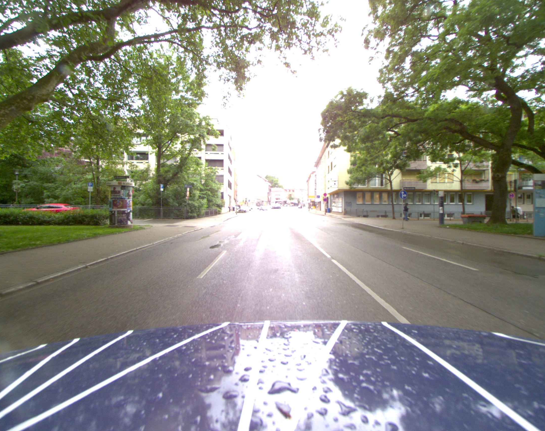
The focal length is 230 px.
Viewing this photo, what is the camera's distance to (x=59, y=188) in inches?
990

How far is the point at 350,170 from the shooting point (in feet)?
91.9

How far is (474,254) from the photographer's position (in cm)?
839

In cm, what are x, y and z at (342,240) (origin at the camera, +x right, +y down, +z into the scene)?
(331, 115, 1093)

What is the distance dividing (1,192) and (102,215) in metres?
18.7

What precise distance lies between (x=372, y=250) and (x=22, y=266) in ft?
34.8

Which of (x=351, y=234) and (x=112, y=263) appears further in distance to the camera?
(x=351, y=234)

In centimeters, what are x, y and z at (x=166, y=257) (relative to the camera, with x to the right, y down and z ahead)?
(-359, 139, 773)

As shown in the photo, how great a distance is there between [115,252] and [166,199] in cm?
1738

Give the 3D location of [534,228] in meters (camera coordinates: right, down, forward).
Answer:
(11.65, 0.56, 10.41)

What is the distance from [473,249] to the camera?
9.39 meters

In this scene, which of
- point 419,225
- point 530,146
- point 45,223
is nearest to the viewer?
point 530,146

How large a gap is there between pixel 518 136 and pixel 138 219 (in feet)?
105

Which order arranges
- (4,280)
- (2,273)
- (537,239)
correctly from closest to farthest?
1. (4,280)
2. (2,273)
3. (537,239)

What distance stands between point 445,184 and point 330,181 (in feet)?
54.6

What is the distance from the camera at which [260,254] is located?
25.8ft

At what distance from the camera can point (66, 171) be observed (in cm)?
2492

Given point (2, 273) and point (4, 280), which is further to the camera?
point (2, 273)

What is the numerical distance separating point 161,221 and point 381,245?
18.7 metres

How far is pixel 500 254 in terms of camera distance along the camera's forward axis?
8316mm

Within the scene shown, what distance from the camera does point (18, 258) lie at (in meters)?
6.71

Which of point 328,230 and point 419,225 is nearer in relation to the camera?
point 328,230

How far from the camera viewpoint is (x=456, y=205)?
3500 centimetres
